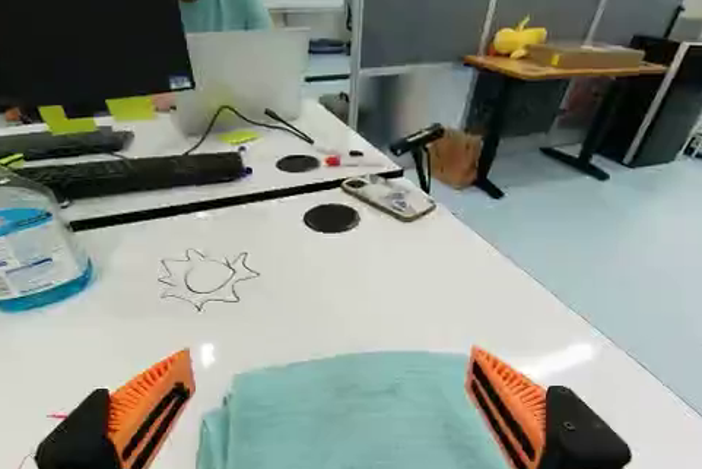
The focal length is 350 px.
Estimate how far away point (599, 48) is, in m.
1.878
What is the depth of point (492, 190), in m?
2.267
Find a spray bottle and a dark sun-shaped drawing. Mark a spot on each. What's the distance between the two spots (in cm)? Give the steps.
Spray bottle: pixel (15, 233), depth ≈ 35.1 cm
Dark sun-shaped drawing: pixel (206, 278), depth ≈ 44.3 cm
Difference across the image ≈ 17.1 cm
Depth difference = 44.3 − 35.1 = 9.2 cm
Distance = √(difference across the image² + depth difference²) = √(17.1² + 9.2²) = 19.4 cm
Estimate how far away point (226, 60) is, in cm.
73.8
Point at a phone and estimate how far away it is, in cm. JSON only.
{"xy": [390, 196], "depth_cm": 58.9}
